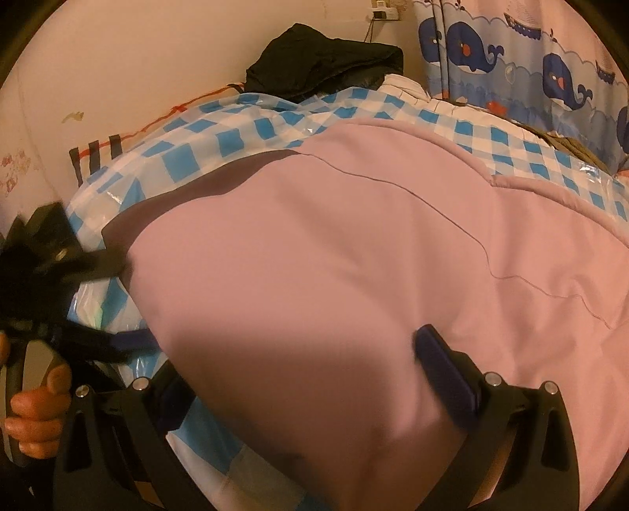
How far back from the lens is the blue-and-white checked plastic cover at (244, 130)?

42.9 centimeters or so.

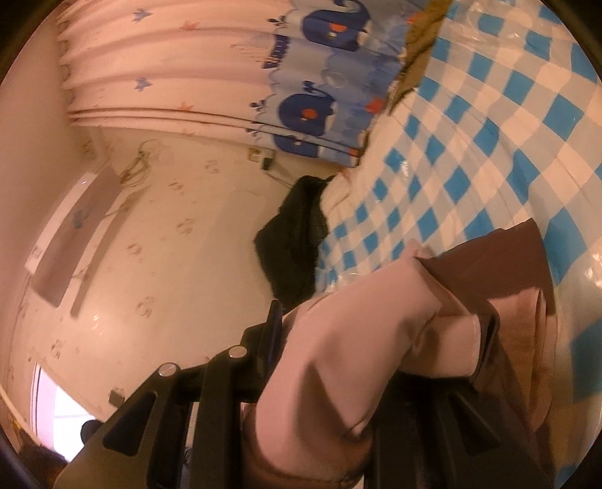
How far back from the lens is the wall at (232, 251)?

120.3 centimeters or so.

